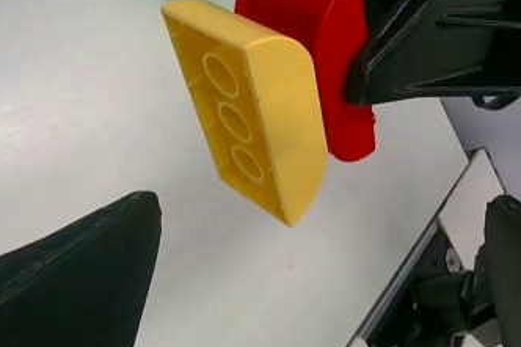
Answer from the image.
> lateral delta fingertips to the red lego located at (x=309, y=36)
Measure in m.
left: 0.002 metres
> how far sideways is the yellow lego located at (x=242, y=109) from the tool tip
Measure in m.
left: 0.018 metres
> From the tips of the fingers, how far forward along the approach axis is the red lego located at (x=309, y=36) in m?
roughly 0.032 metres
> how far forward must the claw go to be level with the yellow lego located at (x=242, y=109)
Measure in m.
roughly 0.018 metres
